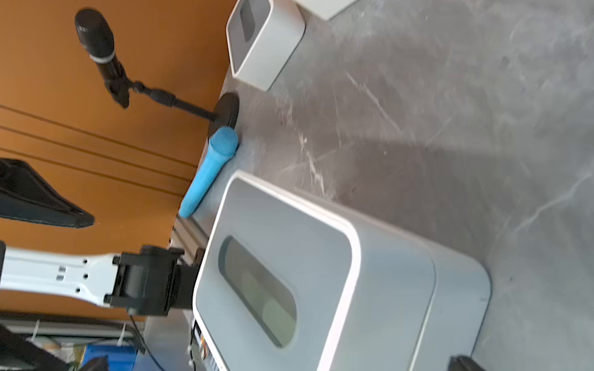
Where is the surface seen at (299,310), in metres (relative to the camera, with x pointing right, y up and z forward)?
(0.001, -0.063, 0.186)

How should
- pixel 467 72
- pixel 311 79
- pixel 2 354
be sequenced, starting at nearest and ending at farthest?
pixel 2 354 → pixel 467 72 → pixel 311 79

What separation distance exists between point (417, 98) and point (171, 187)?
2.116ft

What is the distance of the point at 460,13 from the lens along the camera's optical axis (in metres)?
0.297

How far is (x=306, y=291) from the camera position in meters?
0.186

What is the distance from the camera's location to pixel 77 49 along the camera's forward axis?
0.647 metres

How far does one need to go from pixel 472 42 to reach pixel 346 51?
164mm

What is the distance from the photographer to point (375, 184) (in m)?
0.329

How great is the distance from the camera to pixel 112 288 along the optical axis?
45.4cm

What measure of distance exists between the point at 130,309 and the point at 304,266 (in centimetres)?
37.0

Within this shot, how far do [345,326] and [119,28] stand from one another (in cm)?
73.9

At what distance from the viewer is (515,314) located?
213 millimetres

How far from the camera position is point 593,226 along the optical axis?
0.637 ft

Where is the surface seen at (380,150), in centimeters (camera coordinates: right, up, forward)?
(7.9, 3.2, 33.3)

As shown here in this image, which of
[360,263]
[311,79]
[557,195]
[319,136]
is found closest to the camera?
[360,263]

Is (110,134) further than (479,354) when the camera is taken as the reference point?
Yes

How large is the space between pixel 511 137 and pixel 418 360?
15.0 centimetres

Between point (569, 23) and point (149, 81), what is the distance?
713 millimetres

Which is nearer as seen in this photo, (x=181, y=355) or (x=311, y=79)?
(x=311, y=79)

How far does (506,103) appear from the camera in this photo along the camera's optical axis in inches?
9.73

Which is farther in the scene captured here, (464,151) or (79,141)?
(79,141)

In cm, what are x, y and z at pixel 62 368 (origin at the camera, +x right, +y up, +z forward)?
(-12.5, -9.0, 17.6)

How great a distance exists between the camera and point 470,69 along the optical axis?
10.87 inches
